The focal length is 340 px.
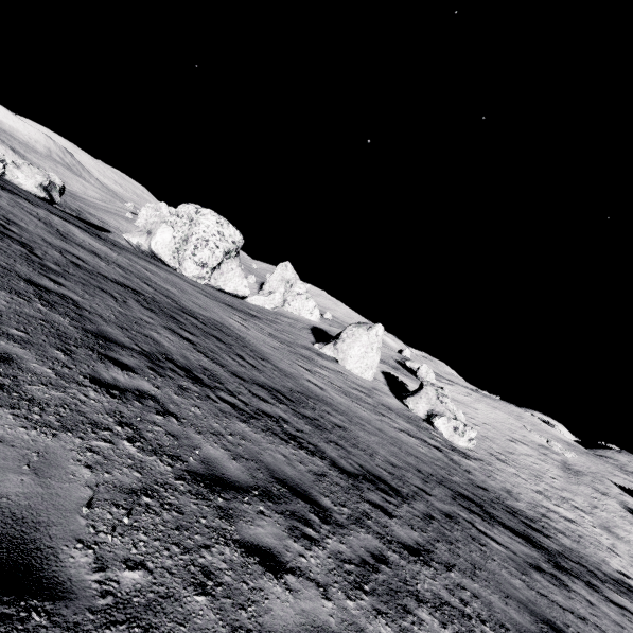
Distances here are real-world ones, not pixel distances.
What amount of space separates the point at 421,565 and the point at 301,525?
8.60 ft

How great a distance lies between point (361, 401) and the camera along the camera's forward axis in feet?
64.2

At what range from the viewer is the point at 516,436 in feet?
120

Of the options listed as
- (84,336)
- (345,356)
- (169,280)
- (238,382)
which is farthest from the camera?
(345,356)

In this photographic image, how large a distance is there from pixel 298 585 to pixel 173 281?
22.4 m

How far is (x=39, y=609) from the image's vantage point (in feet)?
6.72

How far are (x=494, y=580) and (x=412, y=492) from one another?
281cm

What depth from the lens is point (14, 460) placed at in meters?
2.90

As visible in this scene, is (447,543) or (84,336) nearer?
(84,336)

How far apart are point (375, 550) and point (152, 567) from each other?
12.2 feet

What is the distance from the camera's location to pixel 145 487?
354 centimetres

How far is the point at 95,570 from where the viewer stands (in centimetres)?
245

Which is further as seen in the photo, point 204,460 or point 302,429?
point 302,429

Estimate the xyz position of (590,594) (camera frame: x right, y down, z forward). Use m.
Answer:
(8.44, 8.58, 10.34)

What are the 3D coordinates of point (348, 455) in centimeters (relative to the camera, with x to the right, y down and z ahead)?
(87, 379, 921)

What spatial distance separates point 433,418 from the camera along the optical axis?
23696mm

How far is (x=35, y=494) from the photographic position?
2.73 m

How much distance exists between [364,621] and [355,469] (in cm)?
492

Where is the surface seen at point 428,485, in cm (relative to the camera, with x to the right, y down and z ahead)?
(380, 570, 1137)

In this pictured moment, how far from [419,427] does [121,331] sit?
1886 cm

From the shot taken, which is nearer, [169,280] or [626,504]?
[169,280]

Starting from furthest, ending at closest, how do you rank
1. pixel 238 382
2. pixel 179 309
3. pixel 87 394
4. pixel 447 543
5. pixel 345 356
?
pixel 345 356 > pixel 179 309 > pixel 238 382 > pixel 447 543 > pixel 87 394

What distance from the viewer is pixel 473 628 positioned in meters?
4.82
